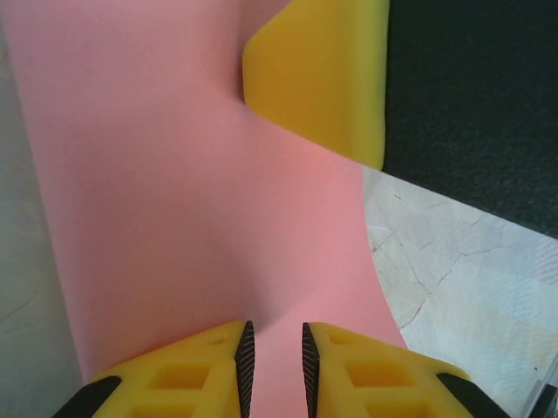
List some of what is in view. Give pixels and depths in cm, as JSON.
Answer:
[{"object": "paper", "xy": [193, 200], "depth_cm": 7.9}]

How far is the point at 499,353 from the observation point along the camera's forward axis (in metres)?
0.259

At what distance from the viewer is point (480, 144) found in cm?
5.0

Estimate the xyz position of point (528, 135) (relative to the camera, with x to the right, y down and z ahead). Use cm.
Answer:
(3.6, -1.1, 4.8)

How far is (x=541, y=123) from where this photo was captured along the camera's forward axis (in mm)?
47

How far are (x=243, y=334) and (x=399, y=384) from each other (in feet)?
0.116

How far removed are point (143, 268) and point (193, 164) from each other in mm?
25

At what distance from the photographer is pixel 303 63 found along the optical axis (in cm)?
6.2

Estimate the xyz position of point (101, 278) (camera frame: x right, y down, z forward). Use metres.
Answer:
(-0.034, 0.014, 0.068)

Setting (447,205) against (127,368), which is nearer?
(127,368)

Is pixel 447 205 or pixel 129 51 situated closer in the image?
pixel 129 51

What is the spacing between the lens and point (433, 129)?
0.052 metres

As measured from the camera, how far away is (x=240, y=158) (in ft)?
0.279

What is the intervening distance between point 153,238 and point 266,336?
0.047 meters

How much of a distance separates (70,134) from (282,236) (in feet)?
0.188

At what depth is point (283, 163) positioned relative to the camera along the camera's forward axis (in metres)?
0.094

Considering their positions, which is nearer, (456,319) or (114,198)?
(114,198)

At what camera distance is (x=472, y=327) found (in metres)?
0.213
